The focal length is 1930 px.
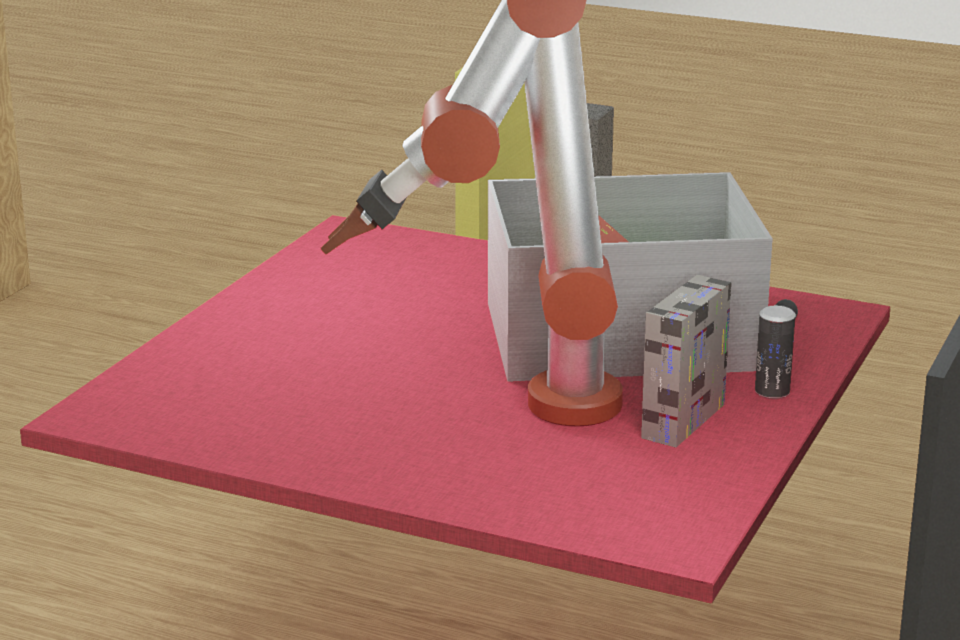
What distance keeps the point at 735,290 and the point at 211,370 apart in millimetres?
817

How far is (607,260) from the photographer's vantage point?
2.854 m

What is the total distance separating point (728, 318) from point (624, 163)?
10.543 feet

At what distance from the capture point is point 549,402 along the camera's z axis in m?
2.824

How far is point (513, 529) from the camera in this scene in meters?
2.553

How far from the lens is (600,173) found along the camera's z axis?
15.175 ft

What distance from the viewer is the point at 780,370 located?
2885 millimetres

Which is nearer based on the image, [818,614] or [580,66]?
[580,66]

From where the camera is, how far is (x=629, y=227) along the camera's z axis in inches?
126.04

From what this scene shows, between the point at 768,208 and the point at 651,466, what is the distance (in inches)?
119.53

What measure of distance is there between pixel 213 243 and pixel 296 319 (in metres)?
2.261

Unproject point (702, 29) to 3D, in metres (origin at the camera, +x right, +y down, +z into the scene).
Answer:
(0.855, -1.117, 7.436)

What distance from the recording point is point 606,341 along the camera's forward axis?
295.4 centimetres

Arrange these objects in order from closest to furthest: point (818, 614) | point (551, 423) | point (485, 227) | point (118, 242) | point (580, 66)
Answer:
point (580, 66) < point (551, 423) < point (818, 614) < point (485, 227) < point (118, 242)

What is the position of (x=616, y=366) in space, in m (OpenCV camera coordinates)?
(0.210, 0.071, 2.973)

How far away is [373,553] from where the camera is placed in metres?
3.851

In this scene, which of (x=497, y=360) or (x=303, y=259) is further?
(x=303, y=259)
